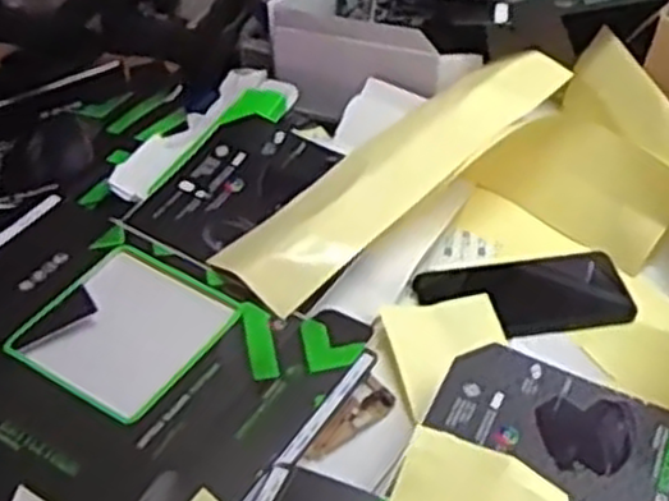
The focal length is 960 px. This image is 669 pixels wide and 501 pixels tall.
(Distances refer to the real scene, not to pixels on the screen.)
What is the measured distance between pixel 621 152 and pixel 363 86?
0.818 feet

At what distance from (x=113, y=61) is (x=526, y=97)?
467 millimetres

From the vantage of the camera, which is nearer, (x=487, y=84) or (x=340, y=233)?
(x=340, y=233)

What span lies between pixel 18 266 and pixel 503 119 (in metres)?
0.400

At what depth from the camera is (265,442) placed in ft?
2.035

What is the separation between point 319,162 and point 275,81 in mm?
146

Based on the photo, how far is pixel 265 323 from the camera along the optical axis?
2.279ft

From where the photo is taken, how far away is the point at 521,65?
0.840m

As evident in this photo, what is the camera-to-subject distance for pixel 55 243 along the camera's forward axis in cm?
74.8

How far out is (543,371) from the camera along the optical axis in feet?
2.131

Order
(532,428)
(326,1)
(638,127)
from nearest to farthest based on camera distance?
(532,428) < (638,127) < (326,1)

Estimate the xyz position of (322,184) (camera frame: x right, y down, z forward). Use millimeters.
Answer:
(-9, -53, 782)

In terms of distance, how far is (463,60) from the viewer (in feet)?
2.862

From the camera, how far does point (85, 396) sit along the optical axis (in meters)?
0.644

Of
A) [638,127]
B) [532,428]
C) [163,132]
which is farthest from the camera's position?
[163,132]

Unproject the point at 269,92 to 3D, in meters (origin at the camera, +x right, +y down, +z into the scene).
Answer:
(-0.059, -0.142, 0.871)

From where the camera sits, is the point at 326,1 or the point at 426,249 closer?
the point at 426,249

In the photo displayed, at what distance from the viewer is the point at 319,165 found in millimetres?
808

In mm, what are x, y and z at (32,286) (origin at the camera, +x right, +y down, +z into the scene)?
(-225, 27, 719)

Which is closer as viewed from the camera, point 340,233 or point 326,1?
point 340,233

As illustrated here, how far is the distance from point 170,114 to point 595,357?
460 mm

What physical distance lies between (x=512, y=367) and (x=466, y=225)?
20.0cm

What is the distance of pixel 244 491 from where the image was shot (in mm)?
598
